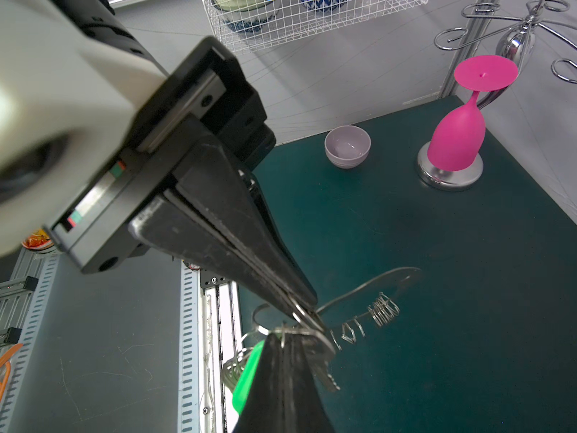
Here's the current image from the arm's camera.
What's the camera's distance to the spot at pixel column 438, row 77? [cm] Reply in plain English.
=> Along the camera's viewing axis, the spot at pixel column 438, row 77 is 75.2 cm out.
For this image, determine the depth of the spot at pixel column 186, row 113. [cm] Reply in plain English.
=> The z-distance from the camera to the spot at pixel column 186, row 113 is 9.9 cm.
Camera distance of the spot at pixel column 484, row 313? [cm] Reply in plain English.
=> The spot at pixel column 484, row 313 is at a depth of 47.9 cm.
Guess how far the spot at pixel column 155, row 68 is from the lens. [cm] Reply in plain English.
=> The spot at pixel column 155, row 68 is at a depth of 9.5 cm.
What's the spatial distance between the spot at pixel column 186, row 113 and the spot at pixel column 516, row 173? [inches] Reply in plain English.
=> Between the spot at pixel column 186, row 113 and the spot at pixel column 516, row 173, the distance is 31.8 in.
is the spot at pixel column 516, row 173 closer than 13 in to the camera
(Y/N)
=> N.
